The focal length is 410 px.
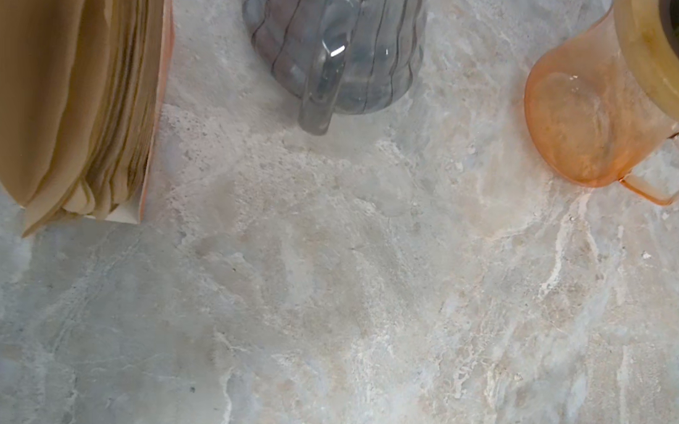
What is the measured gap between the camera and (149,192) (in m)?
0.243

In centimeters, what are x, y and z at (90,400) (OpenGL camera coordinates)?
(-11.7, -8.6, -20.9)

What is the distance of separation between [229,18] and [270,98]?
0.051 metres

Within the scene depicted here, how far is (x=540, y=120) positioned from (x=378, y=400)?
0.679 feet

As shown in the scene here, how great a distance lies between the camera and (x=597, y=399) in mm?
256

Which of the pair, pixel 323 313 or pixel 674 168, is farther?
pixel 674 168

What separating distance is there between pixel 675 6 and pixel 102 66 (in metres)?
0.285

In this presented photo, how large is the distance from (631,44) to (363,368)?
0.733ft

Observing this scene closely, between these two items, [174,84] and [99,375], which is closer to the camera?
[99,375]

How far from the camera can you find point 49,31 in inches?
7.24

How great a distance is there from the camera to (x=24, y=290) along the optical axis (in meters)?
0.219

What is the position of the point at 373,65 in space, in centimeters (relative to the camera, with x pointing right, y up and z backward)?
(2.1, 7.3, -23.9)

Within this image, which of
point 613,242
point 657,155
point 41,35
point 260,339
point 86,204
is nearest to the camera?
point 41,35

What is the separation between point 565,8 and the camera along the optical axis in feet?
1.151

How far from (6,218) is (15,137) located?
48 millimetres

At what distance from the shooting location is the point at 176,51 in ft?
0.885

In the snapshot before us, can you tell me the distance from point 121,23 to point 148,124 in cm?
3.4

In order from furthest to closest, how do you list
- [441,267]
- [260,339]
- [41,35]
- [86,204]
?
[441,267] → [260,339] → [86,204] → [41,35]

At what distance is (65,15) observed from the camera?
0.591 feet

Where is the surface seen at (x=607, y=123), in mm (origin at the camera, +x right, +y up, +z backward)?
(165, 51, -242)

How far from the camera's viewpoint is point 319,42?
225mm

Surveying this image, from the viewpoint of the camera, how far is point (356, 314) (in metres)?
0.244

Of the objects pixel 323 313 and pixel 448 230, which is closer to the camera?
pixel 323 313
